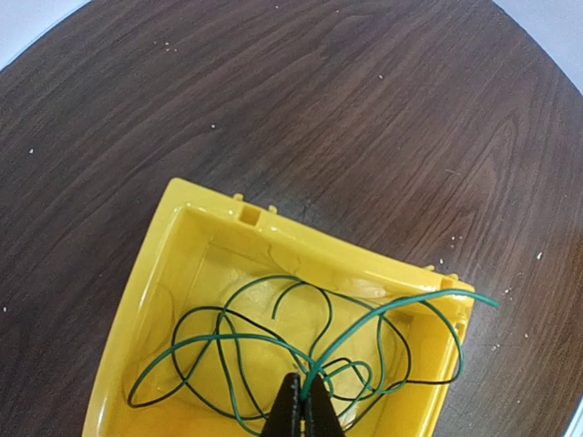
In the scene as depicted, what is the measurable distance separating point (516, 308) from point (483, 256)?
60 millimetres

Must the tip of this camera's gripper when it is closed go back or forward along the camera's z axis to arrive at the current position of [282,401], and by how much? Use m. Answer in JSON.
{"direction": "back", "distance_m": 0.020}

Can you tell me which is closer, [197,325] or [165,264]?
[165,264]

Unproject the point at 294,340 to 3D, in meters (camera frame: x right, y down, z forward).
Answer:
(-0.003, 0.068, 0.178)

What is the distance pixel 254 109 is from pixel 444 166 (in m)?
0.156

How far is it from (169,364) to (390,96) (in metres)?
0.258

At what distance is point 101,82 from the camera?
0.196 metres

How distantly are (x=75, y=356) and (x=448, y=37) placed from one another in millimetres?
455

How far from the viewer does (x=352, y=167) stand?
0.700 feet

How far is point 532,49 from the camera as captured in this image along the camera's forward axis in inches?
12.61

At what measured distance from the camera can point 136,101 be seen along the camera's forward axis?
0.647 ft

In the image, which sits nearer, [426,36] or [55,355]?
[55,355]

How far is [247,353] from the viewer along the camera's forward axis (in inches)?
6.74

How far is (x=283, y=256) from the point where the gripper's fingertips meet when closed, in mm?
57

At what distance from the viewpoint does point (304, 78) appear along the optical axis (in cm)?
22.5

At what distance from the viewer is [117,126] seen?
191mm

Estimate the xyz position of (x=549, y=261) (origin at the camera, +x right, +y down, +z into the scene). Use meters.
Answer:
(0.246, 0.033, 0.232)

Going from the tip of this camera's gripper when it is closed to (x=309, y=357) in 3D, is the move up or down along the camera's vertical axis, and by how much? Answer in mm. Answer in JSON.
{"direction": "down", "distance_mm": 26}

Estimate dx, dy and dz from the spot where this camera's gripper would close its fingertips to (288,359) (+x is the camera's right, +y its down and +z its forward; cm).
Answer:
(-0.8, 2.6, 8.1)

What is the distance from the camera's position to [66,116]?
0.185 meters

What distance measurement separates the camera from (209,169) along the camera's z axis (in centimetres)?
19.5

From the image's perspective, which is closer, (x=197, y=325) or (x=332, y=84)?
(x=197, y=325)

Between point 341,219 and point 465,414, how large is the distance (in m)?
0.184

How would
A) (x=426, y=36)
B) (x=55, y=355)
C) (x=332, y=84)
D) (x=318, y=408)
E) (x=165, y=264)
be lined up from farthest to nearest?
1. (x=426, y=36)
2. (x=332, y=84)
3. (x=55, y=355)
4. (x=165, y=264)
5. (x=318, y=408)

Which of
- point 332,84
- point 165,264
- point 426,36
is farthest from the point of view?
point 426,36

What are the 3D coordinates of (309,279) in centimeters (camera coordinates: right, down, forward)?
(0.6, 2.9, 17.2)

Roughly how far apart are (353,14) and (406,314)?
11.12 inches
